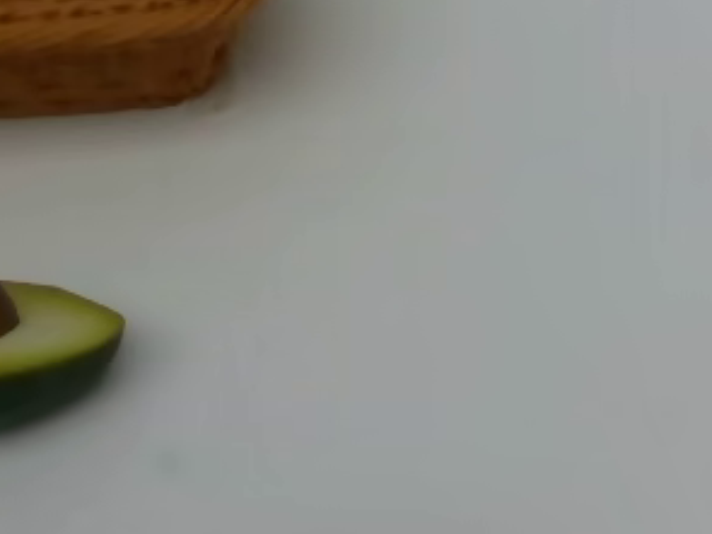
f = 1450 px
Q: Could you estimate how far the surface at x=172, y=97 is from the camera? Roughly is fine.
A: 54 centimeters
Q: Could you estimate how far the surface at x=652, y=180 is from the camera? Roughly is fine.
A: 51 centimeters
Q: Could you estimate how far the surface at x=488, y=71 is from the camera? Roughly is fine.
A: 55 centimeters
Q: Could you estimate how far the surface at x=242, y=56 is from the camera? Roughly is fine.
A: 57 centimeters
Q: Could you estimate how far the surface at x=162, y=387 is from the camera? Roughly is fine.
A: 46 centimeters
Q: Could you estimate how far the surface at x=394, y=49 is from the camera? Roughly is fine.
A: 56 centimeters
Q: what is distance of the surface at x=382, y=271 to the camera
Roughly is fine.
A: 49 centimeters
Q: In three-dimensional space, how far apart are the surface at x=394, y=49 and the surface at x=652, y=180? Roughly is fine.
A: 12 centimeters
